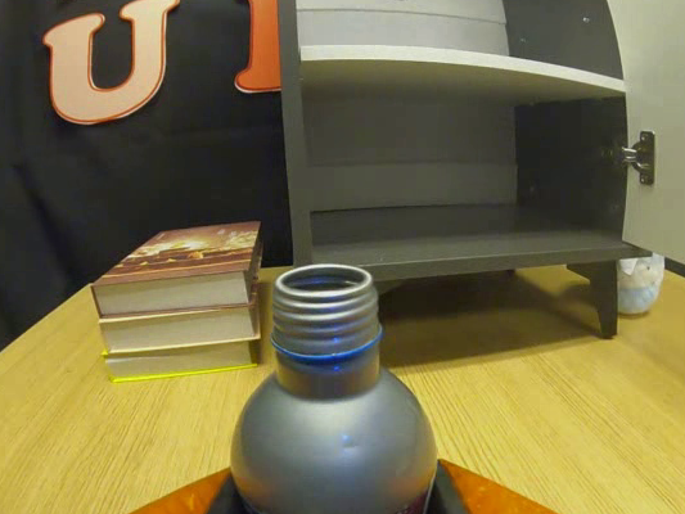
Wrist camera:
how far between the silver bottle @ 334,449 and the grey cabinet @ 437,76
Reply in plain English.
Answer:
Straight-line distance, the silver bottle @ 334,449 to the grey cabinet @ 437,76: 37.9 cm.
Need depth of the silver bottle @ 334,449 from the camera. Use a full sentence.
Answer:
In camera coordinates, the silver bottle @ 334,449 has a depth of 9.4 cm.
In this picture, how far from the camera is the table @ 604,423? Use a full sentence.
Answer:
The table @ 604,423 lies at roughly 27.2 cm from the camera.
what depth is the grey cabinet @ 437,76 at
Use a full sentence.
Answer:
The grey cabinet @ 437,76 is at a depth of 35.8 cm.
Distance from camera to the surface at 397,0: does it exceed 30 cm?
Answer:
Yes
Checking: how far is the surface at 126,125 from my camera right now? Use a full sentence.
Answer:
Judging by eye, the surface at 126,125 is 68.4 cm from the camera.
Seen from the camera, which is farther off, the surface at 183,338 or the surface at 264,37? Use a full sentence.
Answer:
Checking the surface at 183,338 against the surface at 264,37, the farther from the camera turns out to be the surface at 264,37.
